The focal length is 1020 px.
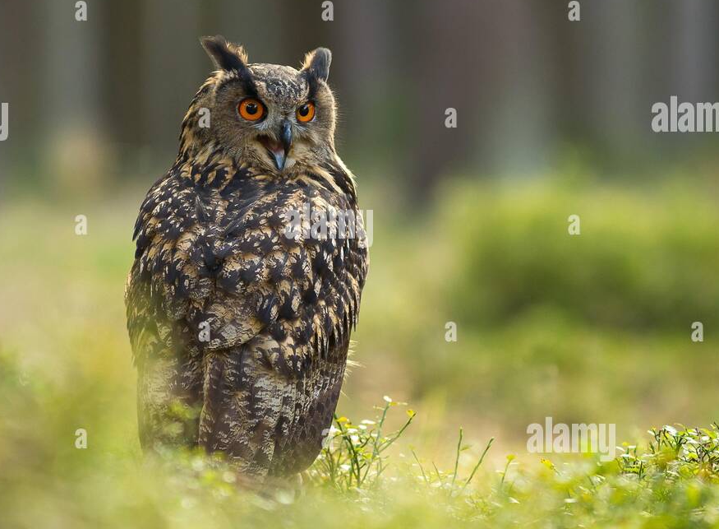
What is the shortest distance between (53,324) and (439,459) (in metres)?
3.08

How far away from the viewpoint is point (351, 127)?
2602 cm

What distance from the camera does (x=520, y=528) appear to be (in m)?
4.03

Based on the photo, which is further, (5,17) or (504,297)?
(5,17)

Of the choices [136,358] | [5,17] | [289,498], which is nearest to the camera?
[289,498]

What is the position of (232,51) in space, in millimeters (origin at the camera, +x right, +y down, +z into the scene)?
(-662, -1106, 5306)

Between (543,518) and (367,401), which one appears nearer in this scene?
(543,518)

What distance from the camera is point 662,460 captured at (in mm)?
4905

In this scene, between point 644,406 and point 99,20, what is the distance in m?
29.9

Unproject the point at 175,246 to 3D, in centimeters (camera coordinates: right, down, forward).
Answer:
(-83, -8, 461)

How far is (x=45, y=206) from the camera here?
2099 cm

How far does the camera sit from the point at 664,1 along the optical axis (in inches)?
1407

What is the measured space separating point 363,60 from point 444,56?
31.8 ft

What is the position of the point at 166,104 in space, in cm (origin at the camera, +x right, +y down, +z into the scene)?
(-682, -562, 3596)

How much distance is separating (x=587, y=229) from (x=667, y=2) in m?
27.0

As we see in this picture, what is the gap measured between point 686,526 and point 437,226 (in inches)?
463

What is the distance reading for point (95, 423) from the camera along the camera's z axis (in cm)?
299

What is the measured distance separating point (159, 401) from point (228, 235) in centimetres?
79

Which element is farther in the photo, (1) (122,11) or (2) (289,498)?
(1) (122,11)

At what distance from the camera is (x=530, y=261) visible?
11265 mm

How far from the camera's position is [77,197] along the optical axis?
839 inches

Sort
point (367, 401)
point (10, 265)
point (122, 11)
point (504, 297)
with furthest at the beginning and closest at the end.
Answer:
point (122, 11) → point (10, 265) → point (504, 297) → point (367, 401)

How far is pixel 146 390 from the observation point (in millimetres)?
4439
